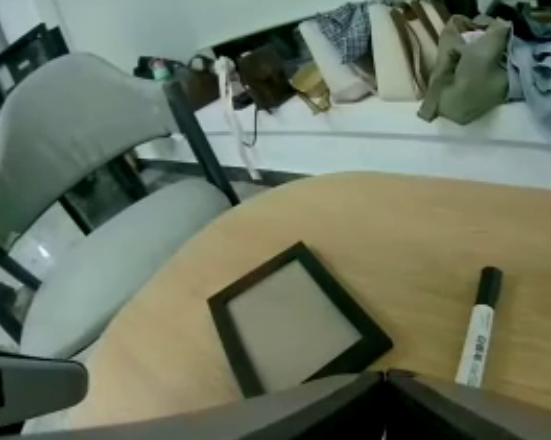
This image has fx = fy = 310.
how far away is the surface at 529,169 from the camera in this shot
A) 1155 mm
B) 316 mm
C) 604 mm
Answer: C
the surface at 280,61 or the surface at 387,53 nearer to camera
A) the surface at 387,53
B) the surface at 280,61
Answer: A
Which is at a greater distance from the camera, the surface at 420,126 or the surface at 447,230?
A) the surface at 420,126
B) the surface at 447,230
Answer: A
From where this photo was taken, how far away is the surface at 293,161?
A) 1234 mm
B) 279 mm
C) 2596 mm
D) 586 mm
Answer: A
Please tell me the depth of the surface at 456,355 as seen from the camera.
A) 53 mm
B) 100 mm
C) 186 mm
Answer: C
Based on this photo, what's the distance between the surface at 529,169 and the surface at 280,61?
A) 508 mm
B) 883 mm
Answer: B
